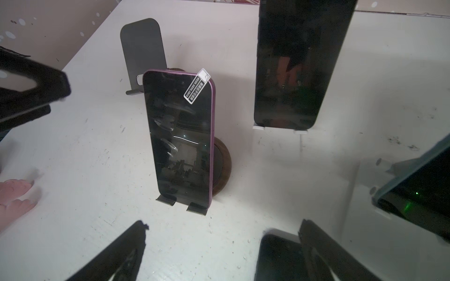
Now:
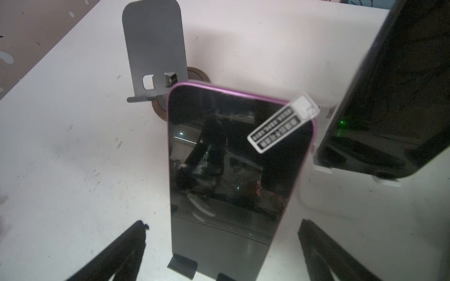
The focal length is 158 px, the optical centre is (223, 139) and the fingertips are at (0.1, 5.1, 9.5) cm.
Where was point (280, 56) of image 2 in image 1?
[244, 54]
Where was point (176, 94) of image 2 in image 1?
[147, 77]
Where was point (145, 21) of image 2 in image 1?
[135, 36]
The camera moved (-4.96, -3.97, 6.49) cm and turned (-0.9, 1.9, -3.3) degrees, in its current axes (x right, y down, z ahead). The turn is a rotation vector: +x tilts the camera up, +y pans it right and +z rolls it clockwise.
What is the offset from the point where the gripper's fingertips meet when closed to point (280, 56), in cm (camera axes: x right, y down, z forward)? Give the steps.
Match in image 1: (244, 54)
Lens distortion: small
Corrected for the turn = (244, 54) rotated by (0.9, -1.9, 3.3) degrees = (244, 52)
Shift in x = 244 - 280 = -36 px
Pixels from centre = 244 - 223 = 21 px
Depth = (focal length * move right - pixels from centre * move ahead) / shift = (158 * (-4.96) - 21 * 6.49) / (-36) = (-783.68 - 136.29) / (-36) = -919.97 / (-36) = 25.6 cm
Right of the camera: about 9.2 cm
Down from the camera: about -12.5 cm
From the fingertips = (right, down, depth) - fingertips = (9.2, -12.5, 25.6) - (0.1, 5.1, 9.5) = (9.1, -17.6, 16.1) cm
If I closed now, would that point be between the fingertips? no
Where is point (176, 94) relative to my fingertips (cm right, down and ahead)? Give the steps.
Match in image 1: (147, 77)
Lens distortion: small
Corrected for the turn = (147, 77) rotated by (0.9, -1.9, 3.3) degrees = (144, 69)
Shift in x = 144 - 176 = -32 px
Pixels from centre = 144 - 223 = -79 px
Depth = (focal length * move right - pixels from centre * move ahead) / shift = (158 * (-4.96) - (-79) * 6.49) / (-32) = (-783.68 - (-512.71)) / (-32) = -270.97 / (-32) = 8.5 cm
Right of the camera = (x - centre x) * depth / focal length = (176 - 223) * 8.5 / 158 = -2.5 cm
Down from the camera = (y - centre y) * depth / focal length = (94 - 139) * 8.5 / 158 = -2.4 cm
From the fingertips = (right, down, depth) - fingertips = (-2.5, -2.4, 8.5) - (0.1, 5.1, 9.5) = (-2.6, -7.5, -1.0) cm
If I closed now, would that point be between the fingertips? no
